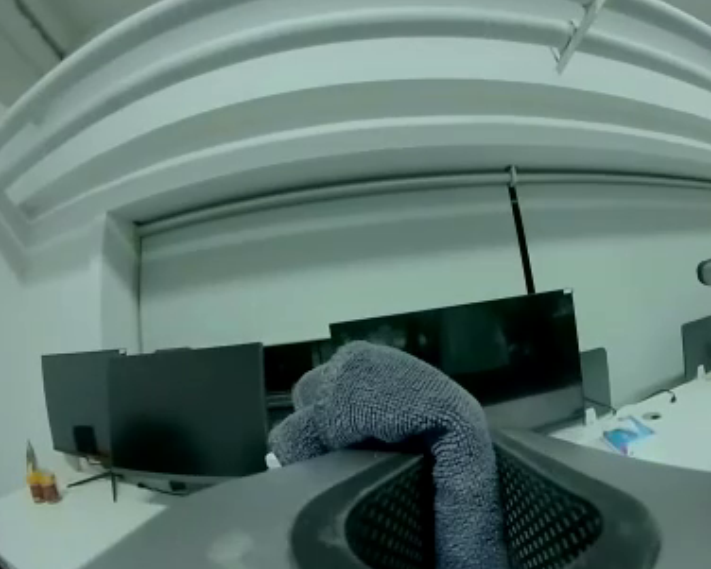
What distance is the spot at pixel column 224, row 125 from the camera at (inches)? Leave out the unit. 40.7
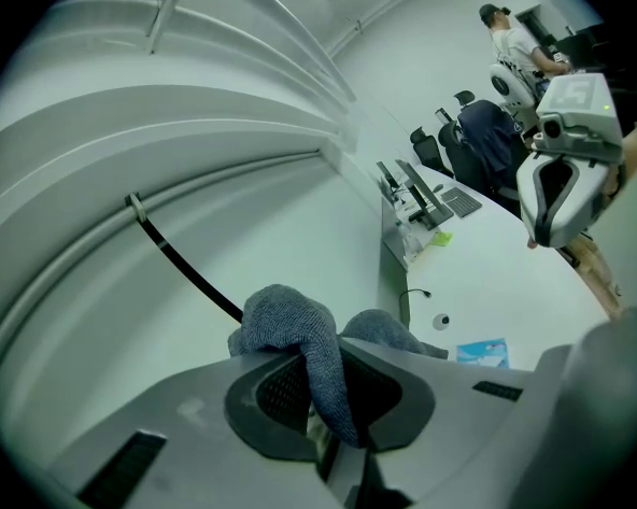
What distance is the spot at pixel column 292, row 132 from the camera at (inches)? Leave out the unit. 35.8
